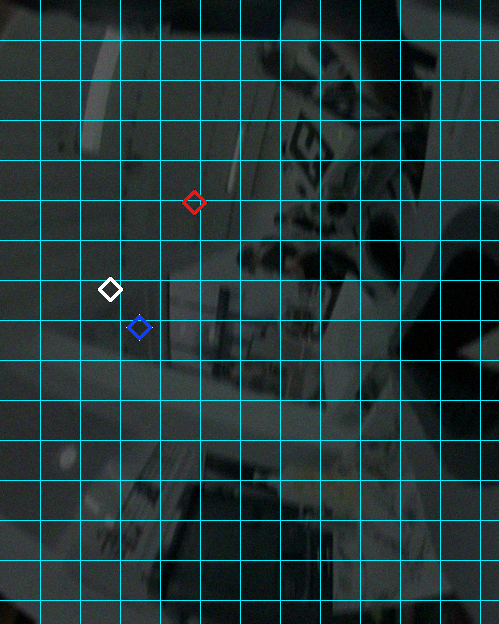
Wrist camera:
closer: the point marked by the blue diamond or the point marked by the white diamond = the point marked by the white diamond
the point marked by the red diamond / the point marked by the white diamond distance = 2.28 m
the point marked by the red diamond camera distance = 3.66 m
